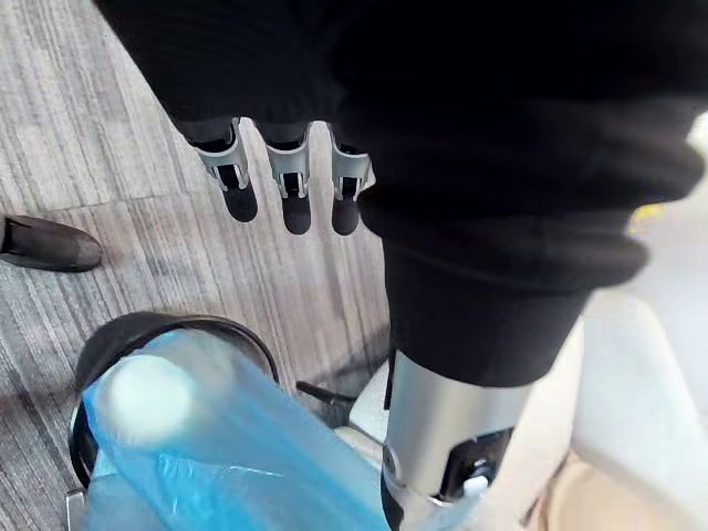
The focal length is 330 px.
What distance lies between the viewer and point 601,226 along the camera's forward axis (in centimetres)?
5.0

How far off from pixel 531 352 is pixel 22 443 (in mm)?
638

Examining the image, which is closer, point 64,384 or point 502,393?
point 502,393

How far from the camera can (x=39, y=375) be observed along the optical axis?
0.441 metres

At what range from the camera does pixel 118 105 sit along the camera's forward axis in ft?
1.585

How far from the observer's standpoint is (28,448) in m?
0.436

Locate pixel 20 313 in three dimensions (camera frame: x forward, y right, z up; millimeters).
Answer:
(427, -439, -49)

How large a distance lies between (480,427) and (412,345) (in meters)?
0.025

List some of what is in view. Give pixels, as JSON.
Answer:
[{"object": "bin", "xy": [138, 334]}]

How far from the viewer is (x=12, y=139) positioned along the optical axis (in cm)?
41.6

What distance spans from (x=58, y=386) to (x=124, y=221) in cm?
24.2

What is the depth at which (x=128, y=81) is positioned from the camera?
488 mm

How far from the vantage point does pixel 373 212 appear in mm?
63

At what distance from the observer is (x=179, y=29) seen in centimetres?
5.8

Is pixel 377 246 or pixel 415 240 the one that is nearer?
pixel 415 240

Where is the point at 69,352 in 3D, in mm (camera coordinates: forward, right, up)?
(461, -404, -106)

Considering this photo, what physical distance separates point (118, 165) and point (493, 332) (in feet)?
1.947

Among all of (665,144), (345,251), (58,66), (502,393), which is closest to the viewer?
(665,144)
